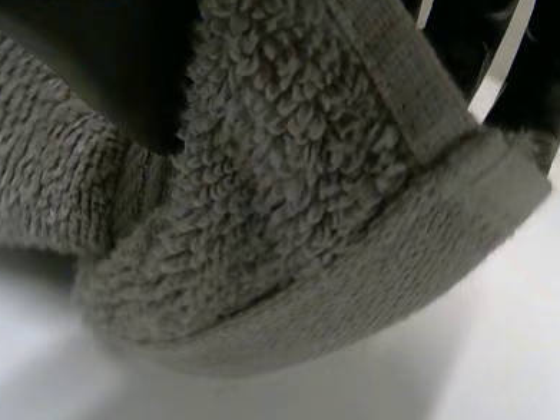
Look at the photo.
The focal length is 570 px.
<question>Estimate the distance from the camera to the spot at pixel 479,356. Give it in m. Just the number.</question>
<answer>0.19</answer>
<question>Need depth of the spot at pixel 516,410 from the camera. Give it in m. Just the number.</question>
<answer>0.18</answer>
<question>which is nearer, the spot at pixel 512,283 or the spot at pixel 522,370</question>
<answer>spot at pixel 522,370</answer>
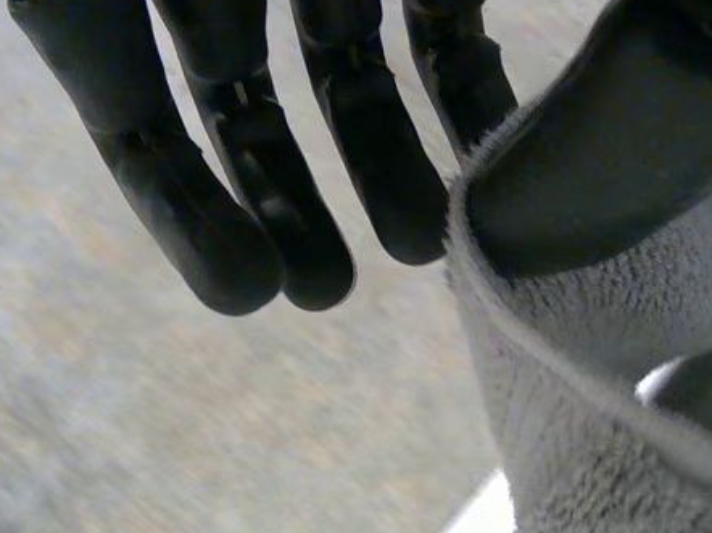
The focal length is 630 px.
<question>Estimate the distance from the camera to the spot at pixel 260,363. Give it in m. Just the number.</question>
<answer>0.62</answer>
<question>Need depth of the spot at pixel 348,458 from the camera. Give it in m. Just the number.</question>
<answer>0.61</answer>
